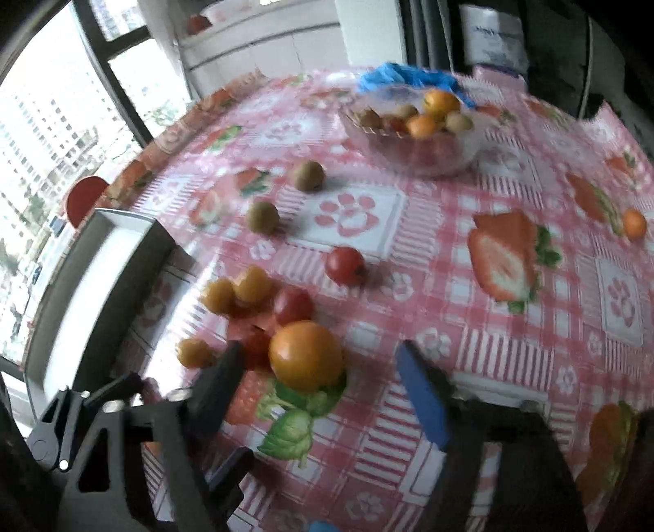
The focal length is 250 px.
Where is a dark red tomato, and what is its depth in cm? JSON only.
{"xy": [346, 264], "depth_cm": 13.6}
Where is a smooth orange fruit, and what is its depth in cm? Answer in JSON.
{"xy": [439, 102], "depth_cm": 16.0}
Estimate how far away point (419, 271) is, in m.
0.143
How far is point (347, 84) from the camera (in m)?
0.337
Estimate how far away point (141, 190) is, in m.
0.302
